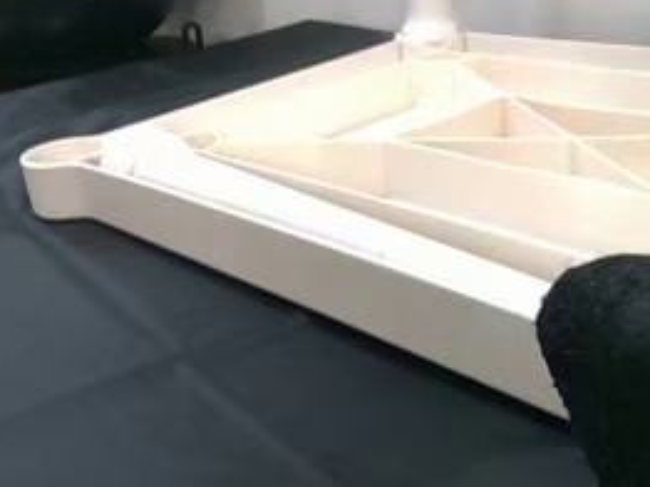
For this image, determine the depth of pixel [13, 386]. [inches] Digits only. 16.4
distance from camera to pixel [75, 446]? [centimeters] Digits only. 37.2
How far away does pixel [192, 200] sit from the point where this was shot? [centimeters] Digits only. 50.9
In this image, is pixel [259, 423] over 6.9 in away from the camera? Yes.
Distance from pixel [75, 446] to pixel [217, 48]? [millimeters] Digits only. 657
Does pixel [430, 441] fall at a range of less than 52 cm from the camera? Yes.
